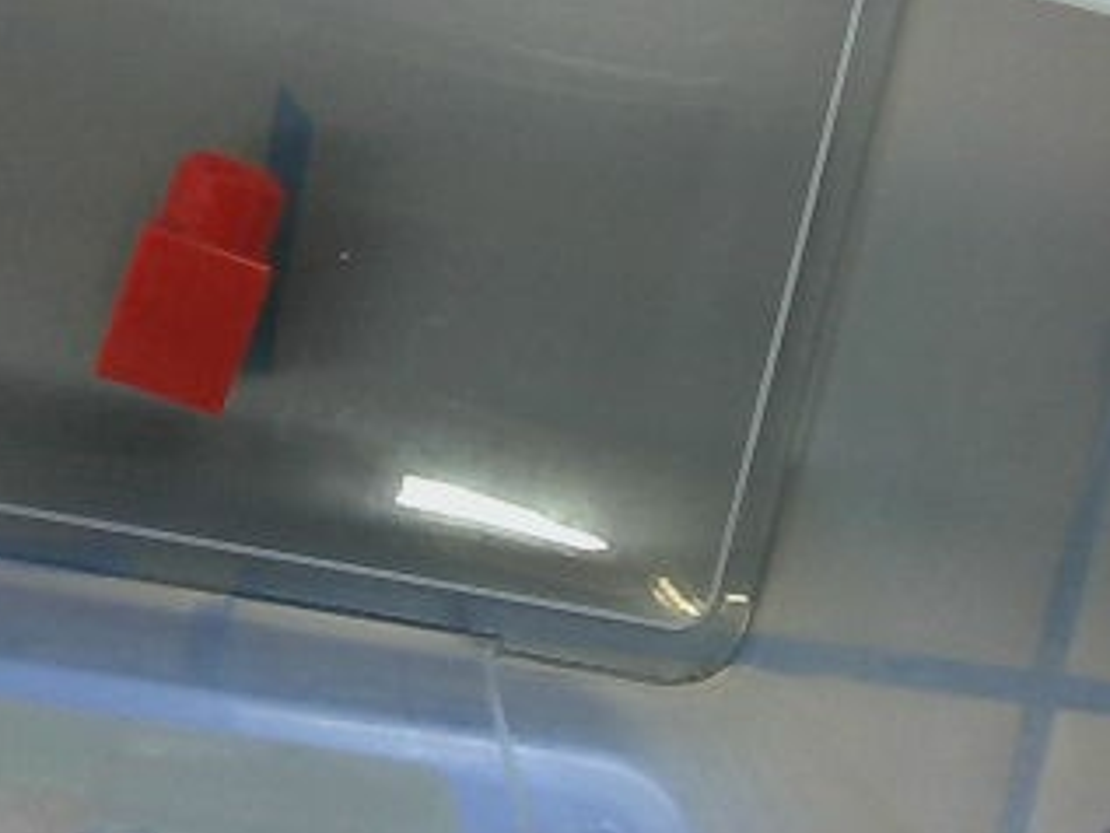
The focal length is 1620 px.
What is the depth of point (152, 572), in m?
0.408
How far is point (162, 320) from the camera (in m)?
0.365
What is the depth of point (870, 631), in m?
0.445
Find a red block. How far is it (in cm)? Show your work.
Position in the image: (197, 281)
Endpoints: (159, 393), (239, 161)
Size in pixels = sqrt((239 - 159)^2 + (393 - 161)^2) = 245 px
Real size: about 5.7 cm
Depth = focal length * real size / size in pixels = 1620 * 5.7 / 245 = 37.7 cm
